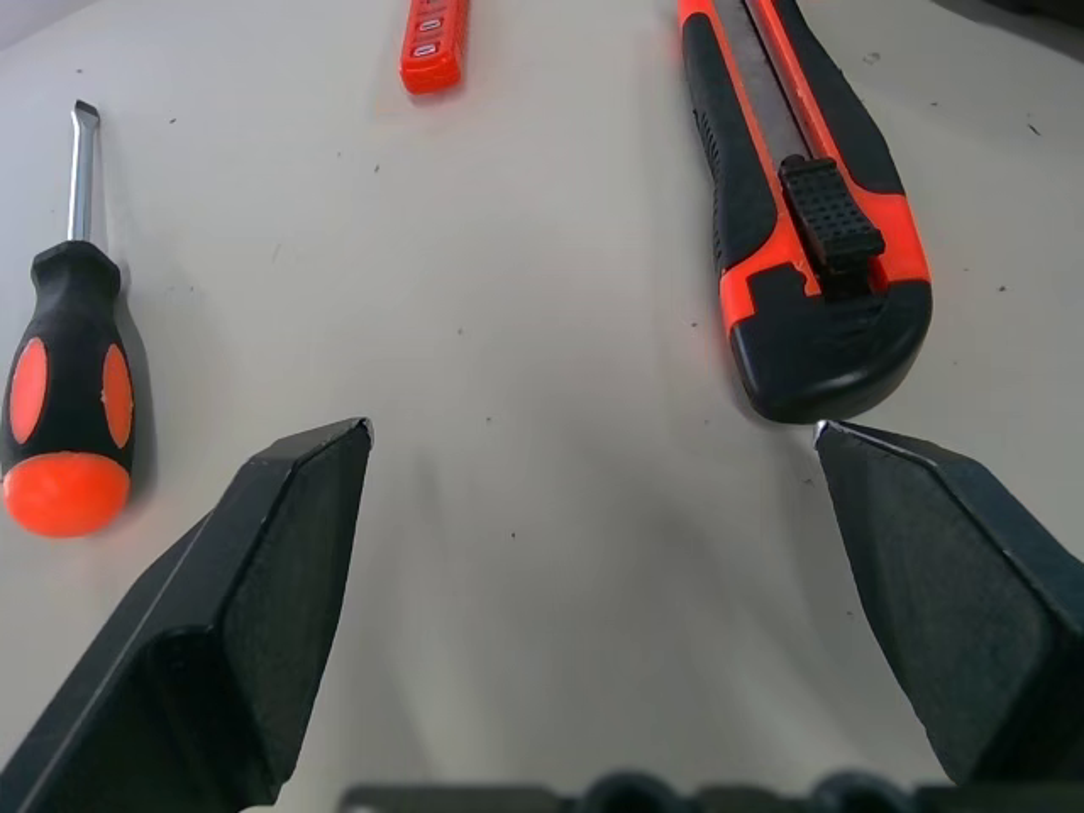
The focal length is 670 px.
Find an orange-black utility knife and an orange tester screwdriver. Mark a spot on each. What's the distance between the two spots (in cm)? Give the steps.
Orange-black utility knife: at (825, 297), depth: about 12.2 cm
Orange tester screwdriver: at (65, 422), depth: about 14.2 cm
Offset in the image plane: about 15.6 cm
Depth offset = 14.2 - 12.2 = 2.0 cm
Straight-line distance = sqrt(offset in the image plane^2 + depth offset^2) = sqrt(15.6^2 + 2.0^2) = 15.7 cm
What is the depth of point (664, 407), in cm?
12.8
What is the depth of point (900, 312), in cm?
11.6
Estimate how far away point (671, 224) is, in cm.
15.0
